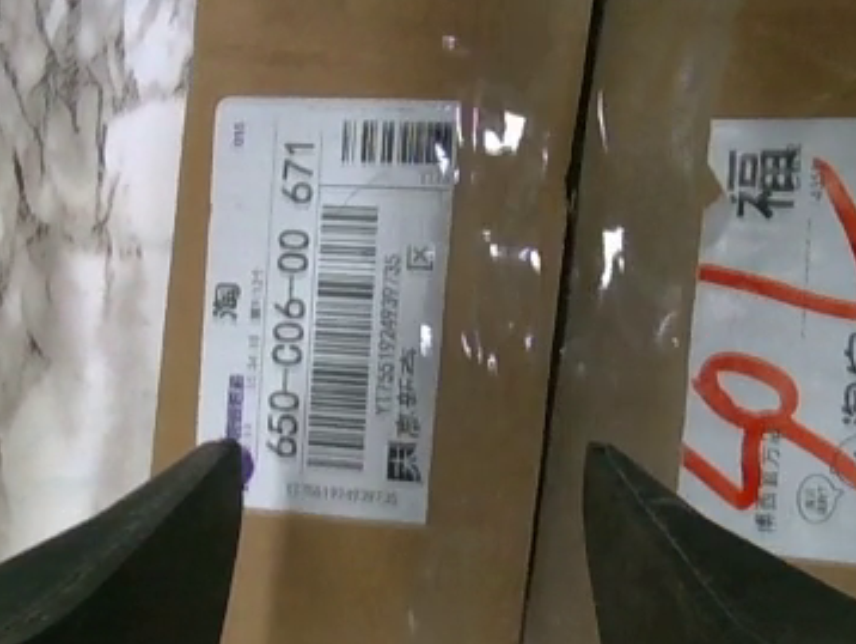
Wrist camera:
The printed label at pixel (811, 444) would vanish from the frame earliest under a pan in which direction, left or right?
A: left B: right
A
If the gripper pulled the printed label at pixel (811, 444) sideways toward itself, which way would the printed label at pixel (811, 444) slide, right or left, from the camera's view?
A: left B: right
A
